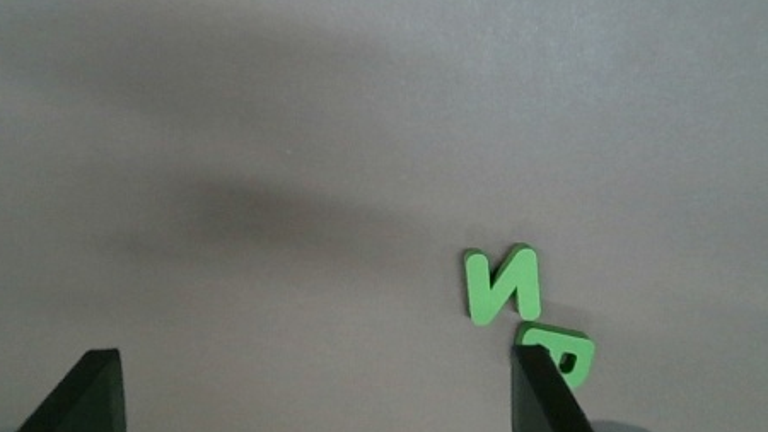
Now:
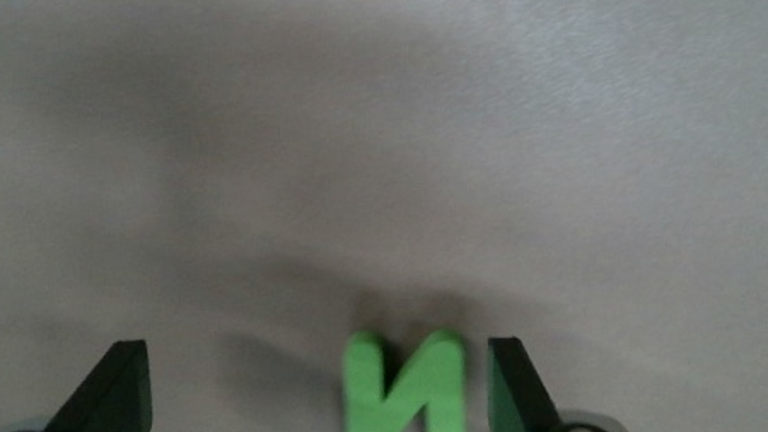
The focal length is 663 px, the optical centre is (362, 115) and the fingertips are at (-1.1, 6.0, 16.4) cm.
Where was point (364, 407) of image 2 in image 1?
[479, 293]
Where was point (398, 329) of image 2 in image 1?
[494, 245]
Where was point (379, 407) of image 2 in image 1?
[488, 292]
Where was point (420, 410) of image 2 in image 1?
[513, 292]
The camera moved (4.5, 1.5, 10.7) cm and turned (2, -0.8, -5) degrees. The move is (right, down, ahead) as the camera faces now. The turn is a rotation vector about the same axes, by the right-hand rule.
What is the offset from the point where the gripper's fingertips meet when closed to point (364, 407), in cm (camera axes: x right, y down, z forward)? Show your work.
In image 1: (479, 293)
Lens distortion: small
Without the rotation = (479, 293) rotated by (-2, 0.8, 5) degrees = (473, 329)
Shift in x = 473 - 364 = 109 px
Pixels from centre = 473 - 362 = 111 px
Depth = (focal length * move right - pixels from centre * move ahead) / shift = (663 * 4.5 - 111 * 10.7) / 109 = (2983.5 - 1187.7) / 109 = 1795.8 / 109 = 16.5 cm
Right of the camera = (x - centre x) * depth / focal length = (364 - 362) * 16.5 / 663 = 0.0 cm
Down from the camera = (y - centre y) * depth / focal length = (407 - 115) * 16.5 / 663 = 7.3 cm
From the fingertips = (right, down, depth) - fingertips = (0.0, 7.3, 16.5) - (-1.1, 6.0, 16.4) = (1.1, 1.3, 0.1) cm
Between the fingers? maybe
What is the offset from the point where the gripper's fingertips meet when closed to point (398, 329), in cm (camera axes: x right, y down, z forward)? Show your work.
In image 1: (494, 245)
Lens distortion: small
Without the rotation = (494, 245) rotated by (-2, 0.8, 5) degrees = (492, 281)
Shift in x = 492 - 398 = 94 px
Pixels from centre = 492 - 362 = 130 px
Depth = (focal length * move right - pixels from centre * move ahead) / shift = (663 * 4.5 - 130 * 10.7) / 94 = (2983.5 - 1391) / 94 = 1592.5 / 94 = 16.9 cm
Right of the camera = (x - centre x) * depth / focal length = (398 - 362) * 16.9 / 663 = 0.9 cm
Down from the camera = (y - centre y) * depth / focal length = (329 - 115) * 16.9 / 663 = 5.5 cm
From the fingertips = (right, down, depth) - fingertips = (0.9, 5.5, 16.9) - (-1.1, 6.0, 16.4) = (2.0, -0.5, 0.5) cm
Between the fingers? maybe
